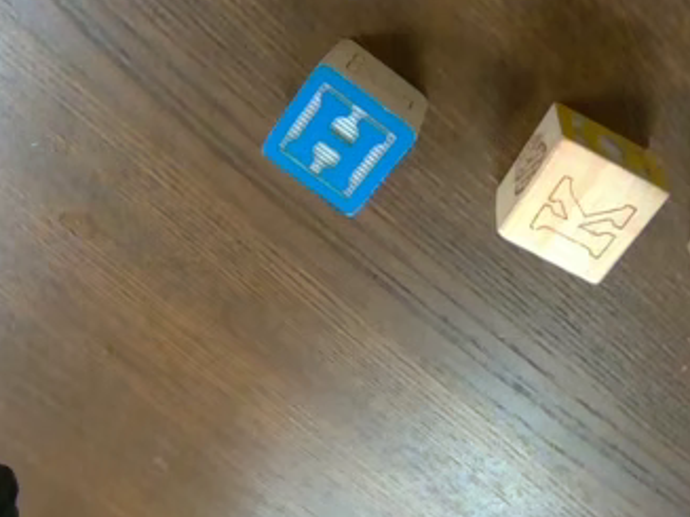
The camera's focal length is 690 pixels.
Which one is less deep in the scene, pixel 218,258 or pixel 471,125?
Answer:
Pixel 471,125.
Depth reading at pixel 372,121?
Answer:
0.169 meters.
Would you say pixel 70,100 sits under 0.4 meters away from the camera? (Y/N)
Answer:
Y.
How far away from the viewer does pixel 461,209 sit?
Answer:
0.208 meters.
Looking at this photo, what's the depth of pixel 220,87?
Answer:
0.205 meters.
Camera distance of pixel 110,178?
Answer:
0.229 meters.
